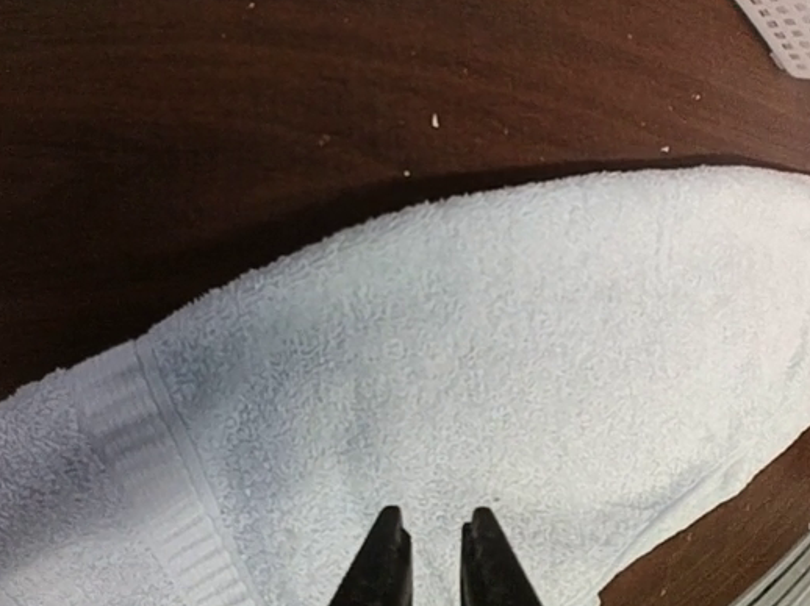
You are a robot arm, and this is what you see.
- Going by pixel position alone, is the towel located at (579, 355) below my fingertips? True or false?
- False.
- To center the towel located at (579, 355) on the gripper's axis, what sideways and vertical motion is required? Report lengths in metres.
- Move the gripper 0.053m right and 0.024m down.
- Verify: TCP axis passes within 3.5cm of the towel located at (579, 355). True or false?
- False.
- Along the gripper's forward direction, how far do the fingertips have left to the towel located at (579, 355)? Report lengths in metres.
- 0.094m along the approach axis.
